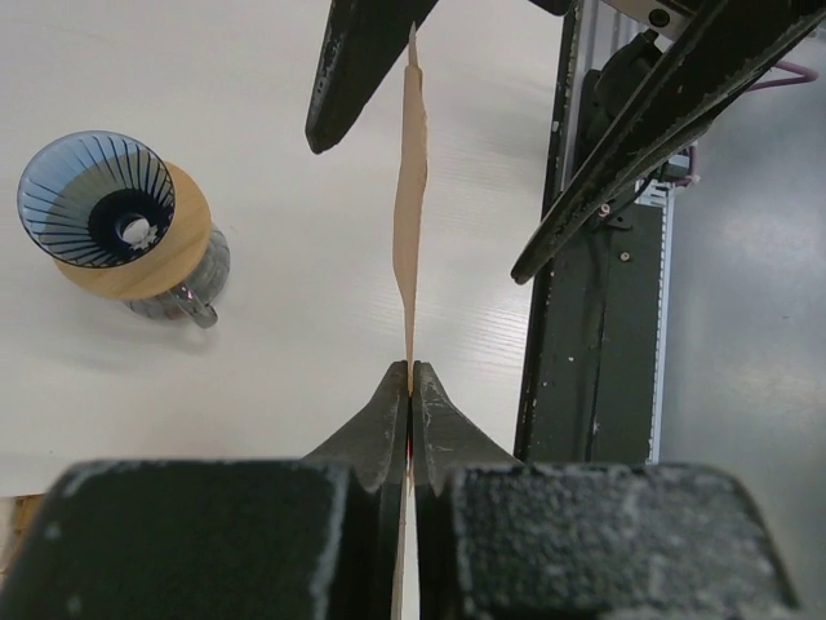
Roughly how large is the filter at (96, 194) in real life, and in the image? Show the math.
Real span ≈ 9.3 cm
Endpoints: (96, 132), (96, 268)
Span in pixels = 268 - 132 = 136 px
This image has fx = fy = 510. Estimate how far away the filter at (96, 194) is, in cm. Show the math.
Depth = focal length * real span / span in pixels = 510 * 9.3 / 136 = 34.9 cm
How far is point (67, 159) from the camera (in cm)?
34.4
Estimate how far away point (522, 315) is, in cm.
51.5
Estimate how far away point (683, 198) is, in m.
0.565
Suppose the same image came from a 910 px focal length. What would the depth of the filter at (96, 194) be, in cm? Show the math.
Depth = focal length * real span / span in pixels = 910 * 9.3 / 136 = 62.2 cm
